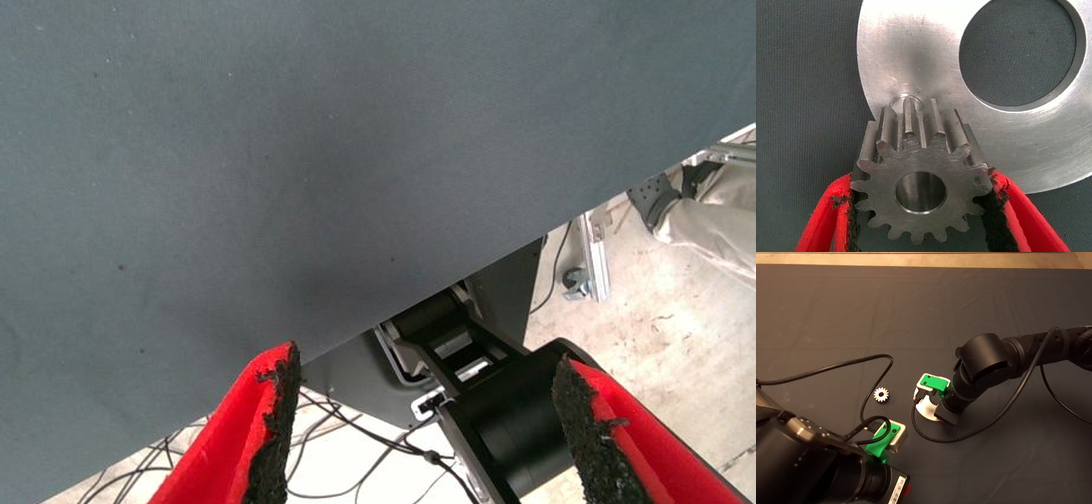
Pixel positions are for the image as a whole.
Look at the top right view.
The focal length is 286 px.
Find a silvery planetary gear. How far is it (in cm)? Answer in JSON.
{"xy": [919, 187], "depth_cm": 8.9}
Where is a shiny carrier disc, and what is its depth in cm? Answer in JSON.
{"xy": [912, 26], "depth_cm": 11.5}
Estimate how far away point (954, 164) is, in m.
0.078
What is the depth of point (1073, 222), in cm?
14.8
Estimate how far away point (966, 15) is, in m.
0.112
